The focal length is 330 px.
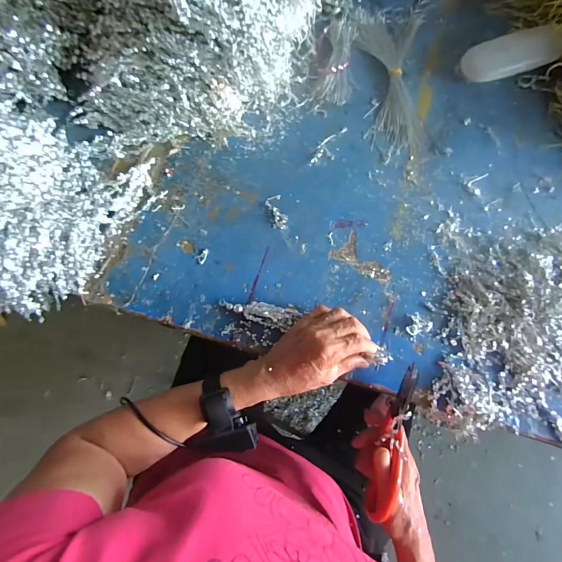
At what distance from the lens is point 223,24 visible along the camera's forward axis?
391mm

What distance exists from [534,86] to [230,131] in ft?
1.575

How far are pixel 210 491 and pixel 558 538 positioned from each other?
125.8 cm

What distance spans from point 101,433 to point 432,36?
743 millimetres

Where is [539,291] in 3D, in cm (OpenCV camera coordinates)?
(32.2, 1.3, 40.9)

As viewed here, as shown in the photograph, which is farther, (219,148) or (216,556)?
(219,148)

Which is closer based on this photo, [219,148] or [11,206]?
[11,206]

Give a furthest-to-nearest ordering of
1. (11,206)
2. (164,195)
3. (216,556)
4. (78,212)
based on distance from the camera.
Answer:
(164,195)
(78,212)
(11,206)
(216,556)

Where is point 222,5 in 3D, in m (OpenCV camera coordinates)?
(-0.068, -0.320, 0.380)

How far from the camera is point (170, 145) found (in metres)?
0.489

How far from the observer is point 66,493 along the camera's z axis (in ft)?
0.804

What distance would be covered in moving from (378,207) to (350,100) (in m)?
0.185

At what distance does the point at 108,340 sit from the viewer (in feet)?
3.694

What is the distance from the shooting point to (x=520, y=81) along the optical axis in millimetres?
515

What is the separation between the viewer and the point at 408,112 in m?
0.501

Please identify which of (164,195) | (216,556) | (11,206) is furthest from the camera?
(164,195)

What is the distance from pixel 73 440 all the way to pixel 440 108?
2.182ft

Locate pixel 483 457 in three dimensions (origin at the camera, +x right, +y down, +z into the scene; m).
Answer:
(0.617, 0.538, 1.008)

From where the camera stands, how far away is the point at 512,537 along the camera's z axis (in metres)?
0.972

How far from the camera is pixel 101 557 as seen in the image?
7.50 inches

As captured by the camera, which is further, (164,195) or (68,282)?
(164,195)

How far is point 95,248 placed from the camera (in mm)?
437

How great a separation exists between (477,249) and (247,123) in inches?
14.81
